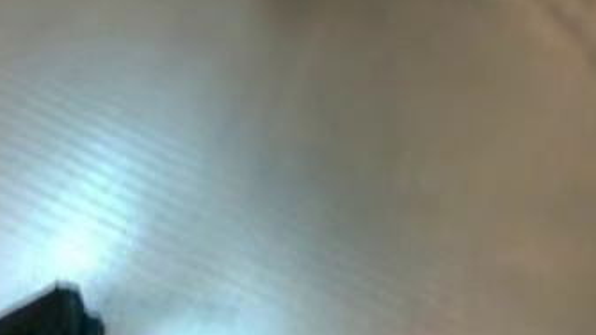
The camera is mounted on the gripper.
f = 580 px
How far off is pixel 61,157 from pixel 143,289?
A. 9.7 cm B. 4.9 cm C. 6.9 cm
C
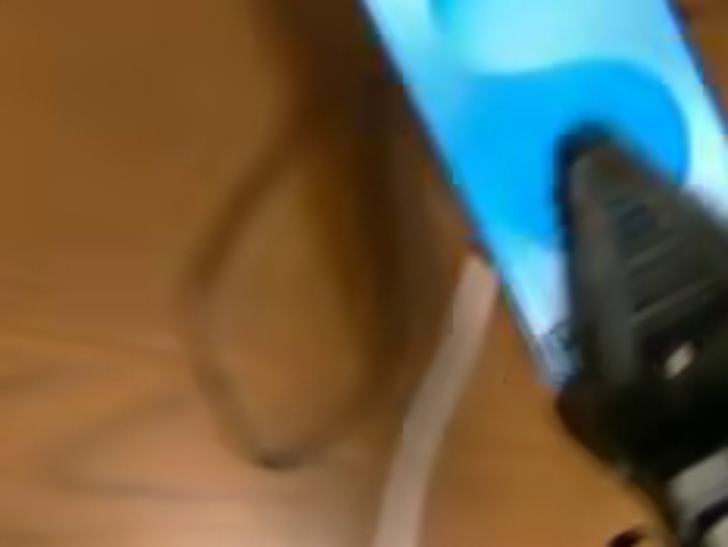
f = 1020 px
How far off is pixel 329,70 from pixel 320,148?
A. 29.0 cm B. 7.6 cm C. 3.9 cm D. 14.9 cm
C
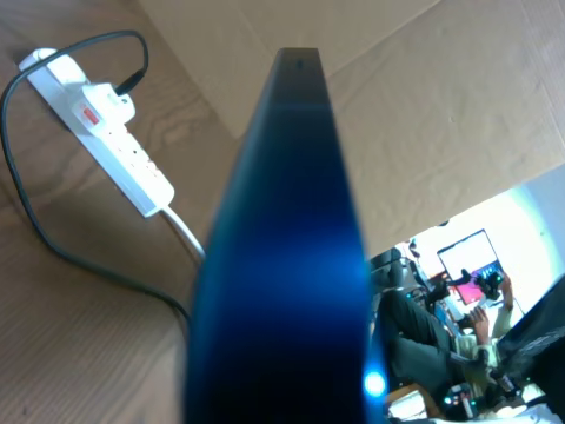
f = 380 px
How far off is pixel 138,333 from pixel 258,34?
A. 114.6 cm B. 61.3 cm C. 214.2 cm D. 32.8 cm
B
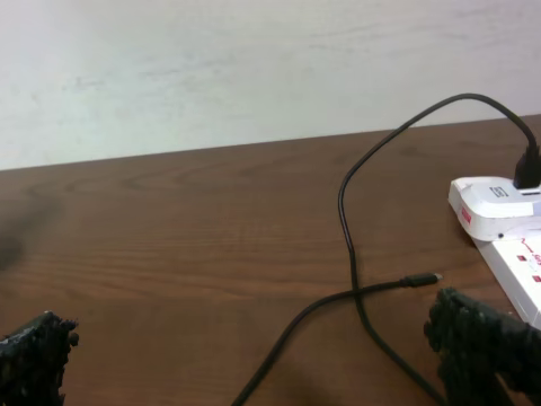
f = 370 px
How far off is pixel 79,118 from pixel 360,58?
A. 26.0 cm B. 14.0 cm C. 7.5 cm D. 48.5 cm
D
